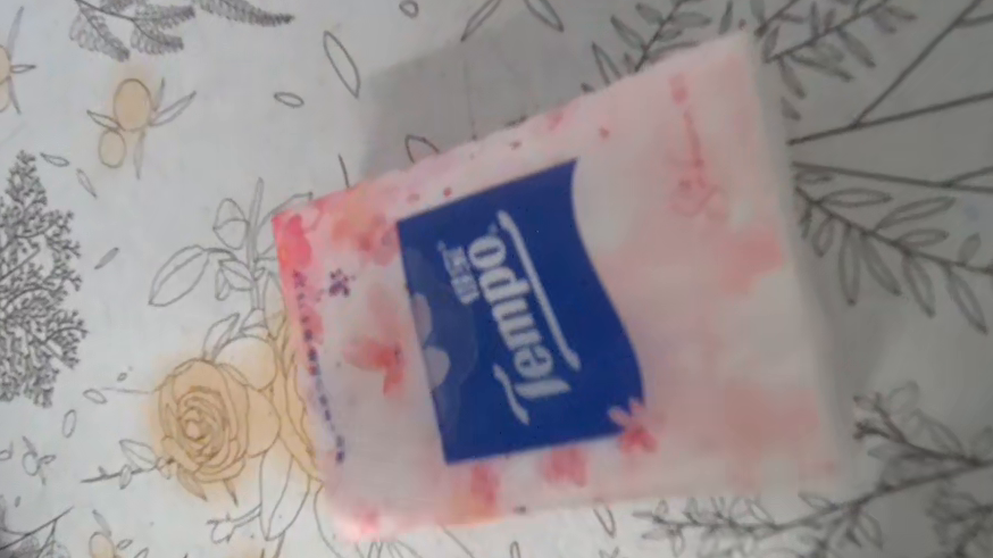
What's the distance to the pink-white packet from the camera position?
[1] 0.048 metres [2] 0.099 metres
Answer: 2
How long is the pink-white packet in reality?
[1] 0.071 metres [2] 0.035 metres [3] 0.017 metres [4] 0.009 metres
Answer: 1
